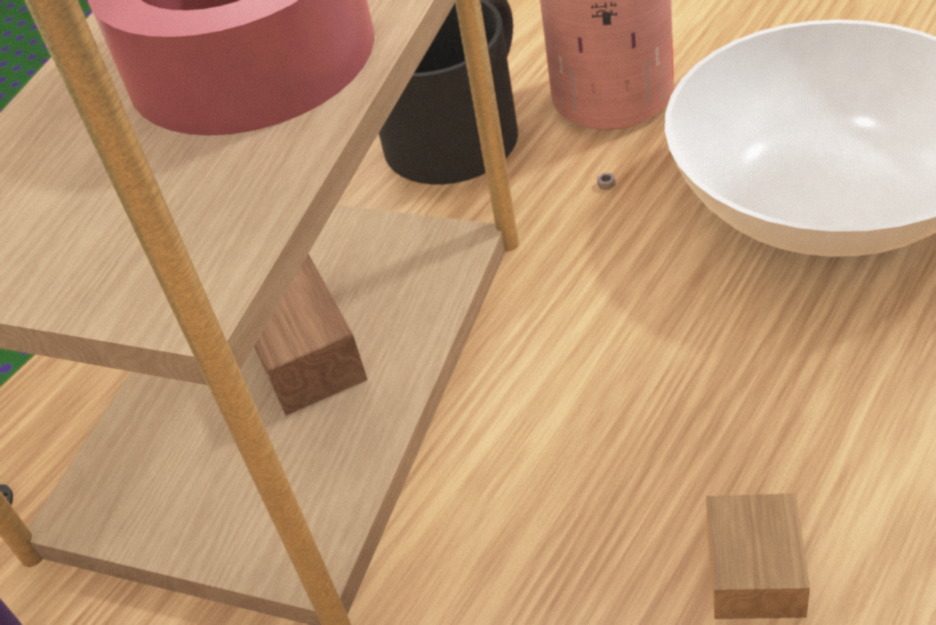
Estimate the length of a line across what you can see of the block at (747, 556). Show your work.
True size ≈ 3.9 cm
Edges: (709, 558), (804, 554)
Size in the image = √((804 − 709)² + (558 − 554)²) = 95 px
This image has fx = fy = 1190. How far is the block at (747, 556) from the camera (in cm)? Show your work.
Distance = focal length × true size / size in the image = 1190 × 3.9 / 95 = 48.9 cm
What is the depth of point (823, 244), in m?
0.59
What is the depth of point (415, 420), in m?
0.59
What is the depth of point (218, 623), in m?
0.55
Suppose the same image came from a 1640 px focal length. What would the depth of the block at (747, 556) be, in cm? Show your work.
Distance = focal length × true size / size in the image = 1640 × 3.9 / 95 = 67.3 cm
